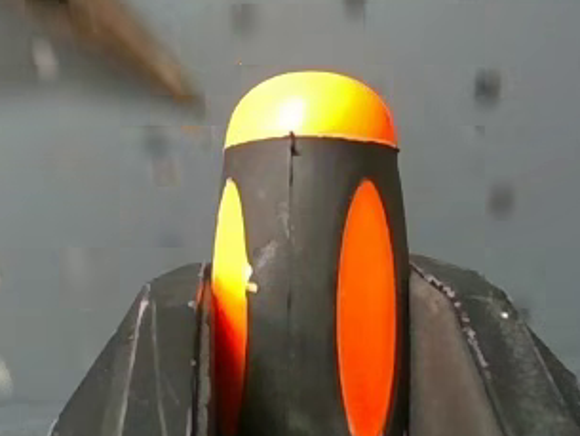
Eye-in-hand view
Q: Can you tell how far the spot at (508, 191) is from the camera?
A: About 16.0 centimeters.
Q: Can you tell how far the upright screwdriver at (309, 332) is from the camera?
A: About 8.3 centimeters.
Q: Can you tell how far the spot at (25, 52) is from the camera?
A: About 16.5 centimeters.
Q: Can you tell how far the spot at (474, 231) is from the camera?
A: About 16.1 centimeters.
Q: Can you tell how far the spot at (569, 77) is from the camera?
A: About 15.6 centimeters.
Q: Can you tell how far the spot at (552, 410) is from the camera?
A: About 7.1 centimeters.
